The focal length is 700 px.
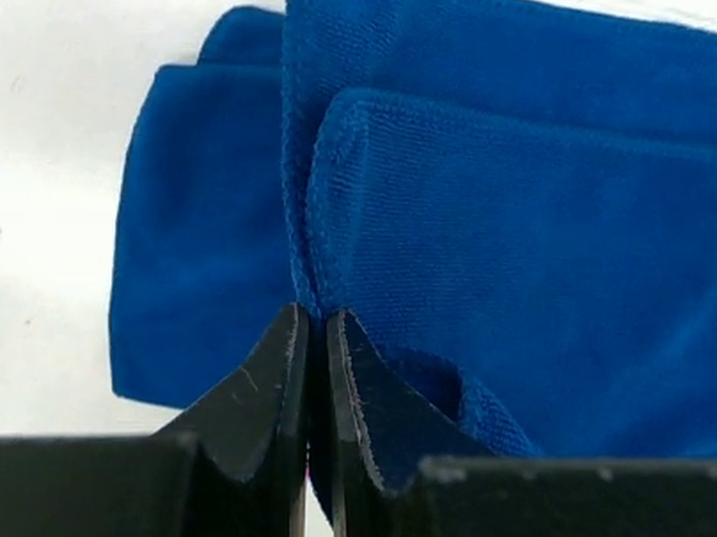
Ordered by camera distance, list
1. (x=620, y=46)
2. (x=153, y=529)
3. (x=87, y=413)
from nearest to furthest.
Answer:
(x=153, y=529)
(x=620, y=46)
(x=87, y=413)

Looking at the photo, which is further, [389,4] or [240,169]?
[240,169]

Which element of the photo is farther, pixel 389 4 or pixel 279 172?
pixel 279 172

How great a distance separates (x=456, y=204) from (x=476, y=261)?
23mm

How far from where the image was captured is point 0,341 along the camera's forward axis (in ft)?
0.97

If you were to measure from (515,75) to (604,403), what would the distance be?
130mm

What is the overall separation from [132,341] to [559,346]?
16.9 centimetres

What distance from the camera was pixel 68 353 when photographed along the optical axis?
0.29m

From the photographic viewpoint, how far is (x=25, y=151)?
0.27 meters

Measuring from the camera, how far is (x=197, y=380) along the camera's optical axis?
11.31 inches

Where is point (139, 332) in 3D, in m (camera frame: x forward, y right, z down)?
(0.280, -0.089, 0.026)

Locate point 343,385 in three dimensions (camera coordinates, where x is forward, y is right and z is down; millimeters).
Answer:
(101, -2, 17)

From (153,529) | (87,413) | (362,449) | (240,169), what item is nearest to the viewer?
(153,529)

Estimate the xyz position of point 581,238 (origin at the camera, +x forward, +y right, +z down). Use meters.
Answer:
(0.256, 0.080, -0.011)

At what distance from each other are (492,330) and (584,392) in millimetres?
45

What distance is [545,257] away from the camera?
259 millimetres

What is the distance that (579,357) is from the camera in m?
0.27

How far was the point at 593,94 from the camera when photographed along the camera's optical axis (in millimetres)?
240

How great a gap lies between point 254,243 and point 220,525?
0.726ft

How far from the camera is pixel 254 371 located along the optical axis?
4.16 inches

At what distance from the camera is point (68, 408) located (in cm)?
30.2

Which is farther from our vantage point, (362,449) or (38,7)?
(38,7)

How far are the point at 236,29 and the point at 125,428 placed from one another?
175 millimetres
